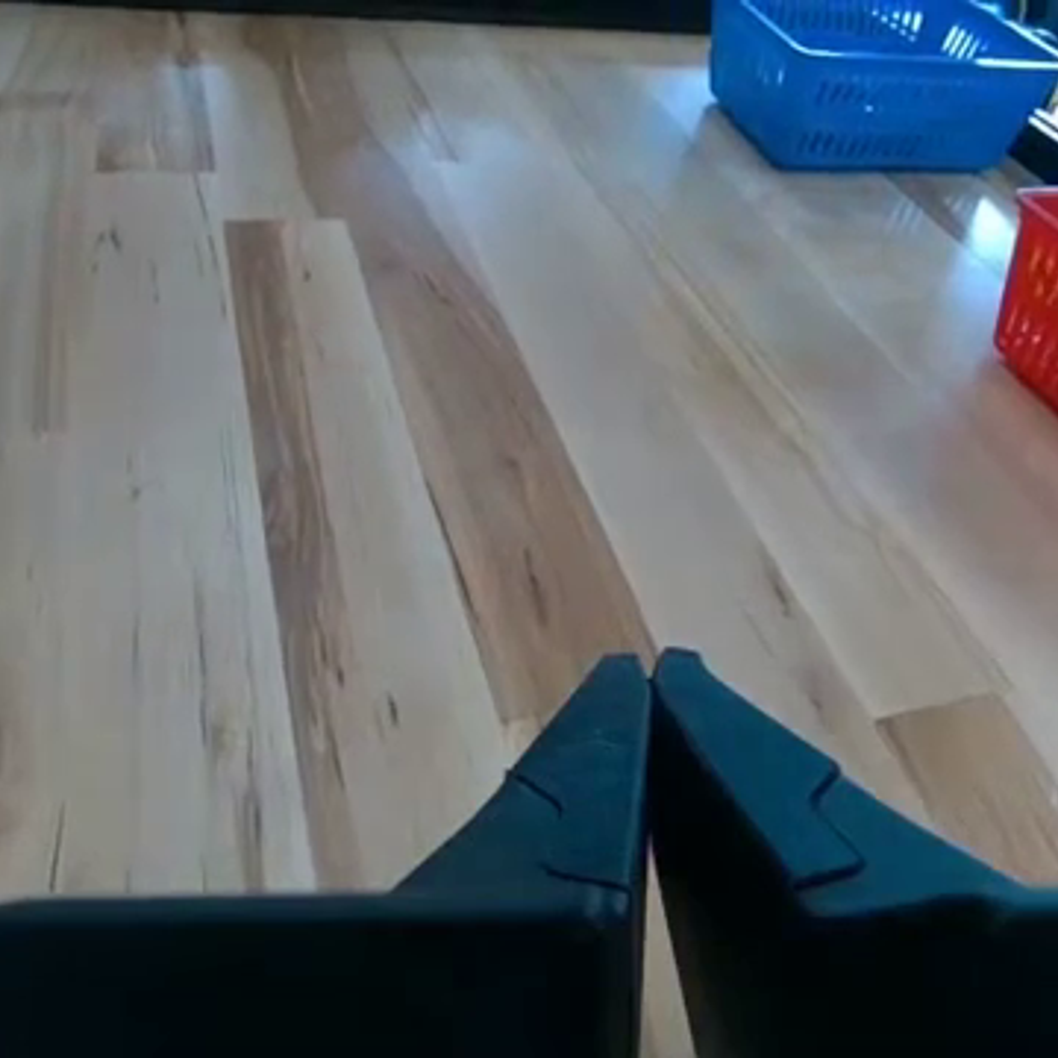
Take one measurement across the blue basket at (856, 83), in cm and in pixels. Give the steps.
Actual size ≈ 16.2 cm
Edges: (712, 85), (1053, 85)
Size in pixels = 1053 - 712 = 341 px
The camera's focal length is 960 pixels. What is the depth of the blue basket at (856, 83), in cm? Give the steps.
Distance from the camera = focal length · actual size / size in pixels = 960 · 16.2 / 341 = 45.6 cm
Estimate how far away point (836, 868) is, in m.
0.060
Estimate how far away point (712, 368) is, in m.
0.327
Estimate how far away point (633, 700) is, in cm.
8.9
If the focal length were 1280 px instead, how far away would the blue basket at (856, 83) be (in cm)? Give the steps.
Distance from the camera = focal length · actual size / size in pixels = 1280 · 16.2 / 341 = 60.8 cm
